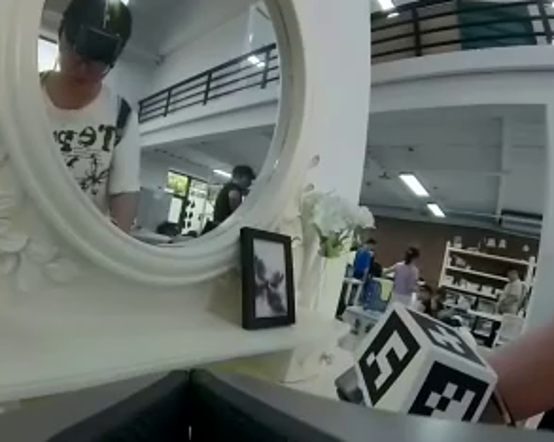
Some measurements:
quick q: the surface at [382, 170] under 2000 millimetres from the cam?
No
quick q: the surface at [348, 418] under 100 millimetres from the cam?
Yes
quick q: the surface at [426, 261] under 3000 millimetres from the cam?
No
quick q: the surface at [19, 356] under 87 millimetres from the cam?
No
quick q: the surface at [59, 223] under 500 millimetres from the cam?
Yes
quick q: the surface at [40, 322] under 500 millimetres from the cam?
Yes
